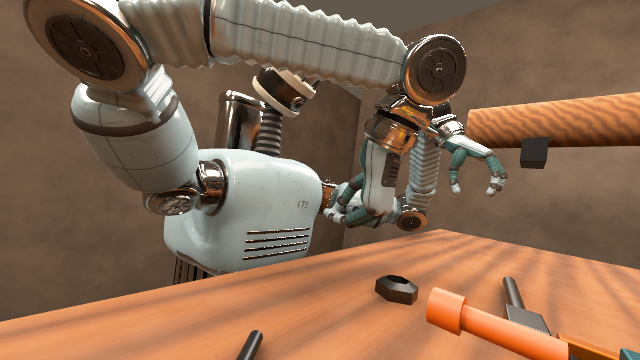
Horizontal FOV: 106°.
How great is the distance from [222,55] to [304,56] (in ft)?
0.254

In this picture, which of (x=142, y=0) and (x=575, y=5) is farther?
(x=575, y=5)

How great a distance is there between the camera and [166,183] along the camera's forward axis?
0.373 meters

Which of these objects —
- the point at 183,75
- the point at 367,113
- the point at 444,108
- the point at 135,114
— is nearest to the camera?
the point at 135,114

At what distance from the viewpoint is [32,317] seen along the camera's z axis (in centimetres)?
16.6

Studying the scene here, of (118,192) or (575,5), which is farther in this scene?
(575,5)

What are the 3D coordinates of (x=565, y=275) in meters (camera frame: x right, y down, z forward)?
(0.478, 0.186, 0.475)

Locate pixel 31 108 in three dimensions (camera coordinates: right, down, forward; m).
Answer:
(-1.253, -0.310, 1.060)

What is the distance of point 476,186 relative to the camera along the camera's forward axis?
6.986 ft

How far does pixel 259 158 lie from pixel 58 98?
1.253 metres

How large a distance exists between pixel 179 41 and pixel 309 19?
121 mm

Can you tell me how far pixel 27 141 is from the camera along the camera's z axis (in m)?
1.060

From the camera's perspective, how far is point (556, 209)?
179.3 centimetres

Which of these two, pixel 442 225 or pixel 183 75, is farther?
pixel 442 225

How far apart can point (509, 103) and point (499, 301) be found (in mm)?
2338

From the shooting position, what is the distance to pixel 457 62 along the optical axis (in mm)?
237

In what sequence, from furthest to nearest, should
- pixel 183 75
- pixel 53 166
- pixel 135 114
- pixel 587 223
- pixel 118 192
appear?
pixel 587 223
pixel 183 75
pixel 118 192
pixel 53 166
pixel 135 114

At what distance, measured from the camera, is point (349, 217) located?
11.92 inches

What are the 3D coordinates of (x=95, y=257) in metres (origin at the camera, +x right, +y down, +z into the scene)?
(-1.161, 0.401, 1.263)

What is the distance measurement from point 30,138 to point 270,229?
130.0 centimetres

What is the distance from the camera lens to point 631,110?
3.286 feet

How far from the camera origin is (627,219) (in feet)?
5.174

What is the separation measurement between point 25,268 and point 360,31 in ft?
5.532
